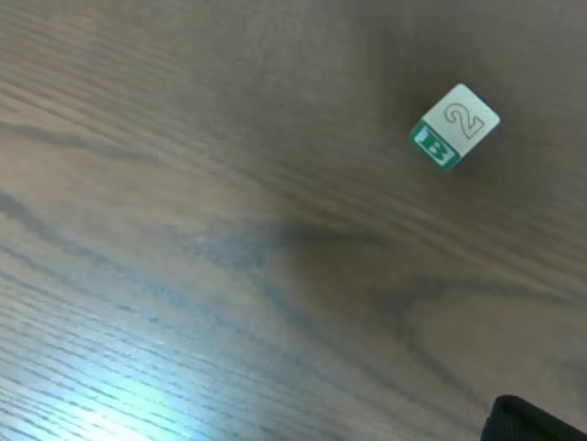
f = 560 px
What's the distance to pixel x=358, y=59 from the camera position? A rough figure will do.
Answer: approximately 35 centimetres
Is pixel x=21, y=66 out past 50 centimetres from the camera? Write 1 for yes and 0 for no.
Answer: 0
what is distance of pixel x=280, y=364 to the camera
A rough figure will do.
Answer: approximately 31 centimetres
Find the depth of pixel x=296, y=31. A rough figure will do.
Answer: approximately 35 centimetres
